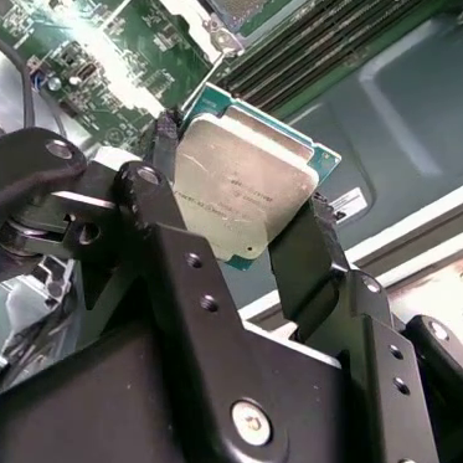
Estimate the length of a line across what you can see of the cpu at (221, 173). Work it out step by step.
Physical span ~ 4.2 cm
Endpoints: (176, 147), (293, 215)
Span in the image = sqrt((293 - 176)**2 + (215 - 147)**2) = 135 px
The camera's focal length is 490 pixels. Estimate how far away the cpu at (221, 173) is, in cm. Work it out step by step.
Depth = focal length * physical span / span in the image = 490 * 4.2 / 135 = 15.2 cm
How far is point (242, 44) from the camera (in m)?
0.29
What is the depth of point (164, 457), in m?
0.06
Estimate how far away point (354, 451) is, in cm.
7.5
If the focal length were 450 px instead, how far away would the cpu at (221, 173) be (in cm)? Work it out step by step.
Depth = focal length * physical span / span in the image = 450 * 4.2 / 135 = 14.0 cm
